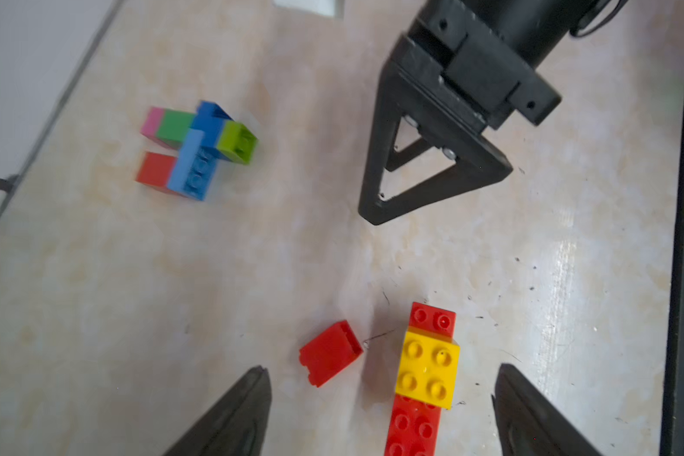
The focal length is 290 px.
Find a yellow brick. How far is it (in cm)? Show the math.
Location: (427, 371)
Edges: (400, 361), (456, 373)
Size in the image = √((456 − 400)² + (373 − 361)²) = 57 px
True size ≈ 3.2 cm
Depth = focal length × true size ÷ size in the image = 290 × 3.2 ÷ 57 = 16.3 cm
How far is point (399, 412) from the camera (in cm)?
19.3
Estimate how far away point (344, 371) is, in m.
0.26
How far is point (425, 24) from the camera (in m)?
0.11
